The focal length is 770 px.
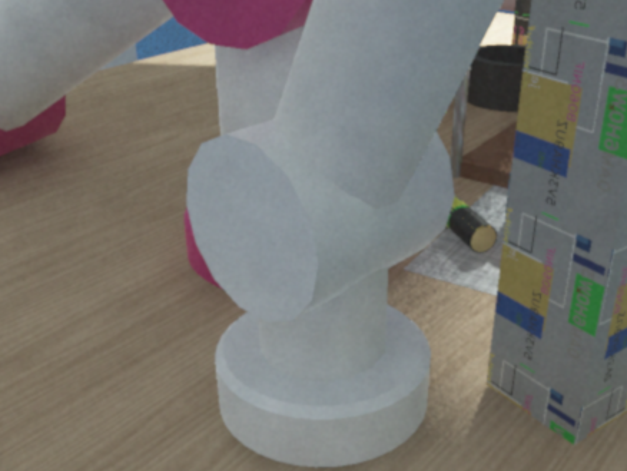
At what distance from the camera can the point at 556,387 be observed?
13.77 inches

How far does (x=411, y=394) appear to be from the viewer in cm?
34.1

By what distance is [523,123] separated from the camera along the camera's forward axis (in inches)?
12.85

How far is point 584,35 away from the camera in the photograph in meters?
0.290

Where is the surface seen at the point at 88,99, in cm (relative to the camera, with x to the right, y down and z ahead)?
(-24.1, -14.5, 84.8)

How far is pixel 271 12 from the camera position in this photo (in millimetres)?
397

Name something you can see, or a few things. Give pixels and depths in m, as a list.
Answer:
- battery (471, 226): 0.517 m

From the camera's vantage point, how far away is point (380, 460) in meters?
0.346

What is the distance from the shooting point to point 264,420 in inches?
13.16

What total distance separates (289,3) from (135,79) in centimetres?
56.7

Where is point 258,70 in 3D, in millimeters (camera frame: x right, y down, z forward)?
(-30, -91, 435)

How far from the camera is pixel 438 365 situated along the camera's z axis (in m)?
0.409
